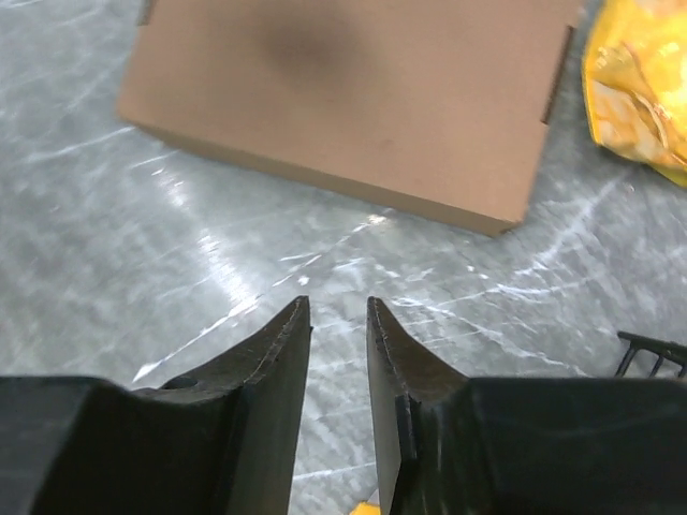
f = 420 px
<question>How far is the surface at <435, 471> from me, looking through this camera in inches?</question>
<answer>around 1.8 in</answer>
<question>How far is the surface at <555, 48> from me, looking through this camera in inches?</question>
<answer>around 9.6 in</answer>
<question>distance from camera to the surface at <179, 349> in inches?</question>
<answer>around 12.5 in</answer>
<question>does the surface at <520, 207> exceed 17 in in distance from the camera</question>
<answer>no</answer>
<question>The surface at <119, 263> — depth in inches?</question>
<answer>around 12.8 in</answer>
